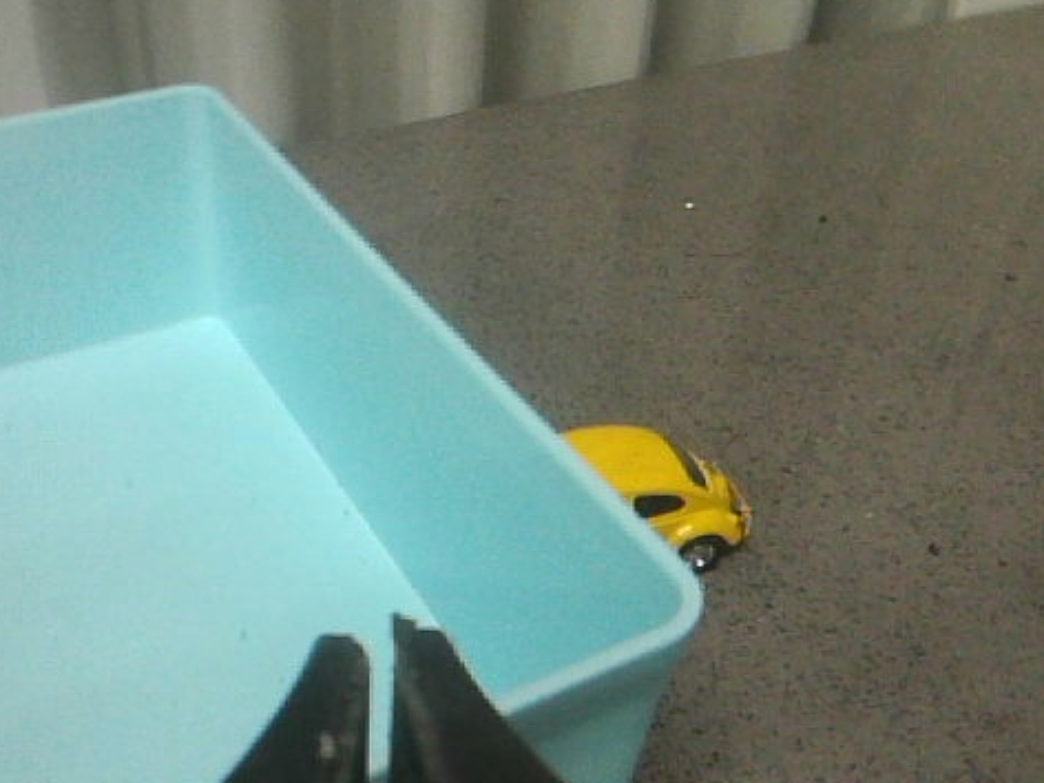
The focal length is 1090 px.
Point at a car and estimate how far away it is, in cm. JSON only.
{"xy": [660, 489], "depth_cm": 34.9}
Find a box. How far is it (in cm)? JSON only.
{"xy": [1, 543], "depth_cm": 37.7}
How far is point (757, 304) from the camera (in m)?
0.498
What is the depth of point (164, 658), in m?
0.337
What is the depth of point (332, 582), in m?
0.359
